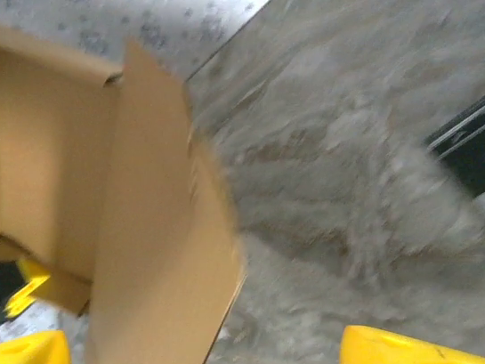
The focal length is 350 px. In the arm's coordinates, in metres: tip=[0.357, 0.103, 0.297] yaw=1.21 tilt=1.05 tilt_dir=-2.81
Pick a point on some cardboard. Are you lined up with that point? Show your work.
Cardboard: at (92, 180)
Where the gripper would land if it went straight down: (469, 321)
Gap right in the picture ~ -0.263 m
Gap up in the picture ~ 0.153 m
Picture right, in the arm's axes = (cos(yaw), sin(yaw)) = (cos(1.21), sin(1.21)) = (0.353, 0.936)
Picture up, in the arm's axes = (-sin(yaw), cos(yaw)) = (-0.936, 0.353)
Move = gap right * picture right + gap up * picture up = -0.263 * (0.353, 0.936) + 0.153 * (-0.936, 0.353) = (-0.236, -0.192) m
Target = tip + move = (0.357, 0.103) + (-0.236, -0.192) = (0.121, -0.089) m
Length of the move = sqrt((-0.236)**2 + (-0.192)**2) = 0.304 m
Lined up (within 0.02 m)? 0.304 >= 0.02, so no
